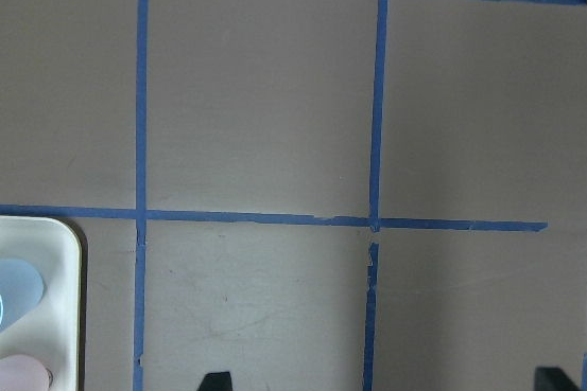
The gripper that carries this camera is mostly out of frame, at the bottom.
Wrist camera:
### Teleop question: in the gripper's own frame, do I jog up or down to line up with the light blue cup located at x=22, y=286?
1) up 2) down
2

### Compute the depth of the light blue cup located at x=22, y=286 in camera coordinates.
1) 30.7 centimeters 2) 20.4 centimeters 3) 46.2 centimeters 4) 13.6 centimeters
3

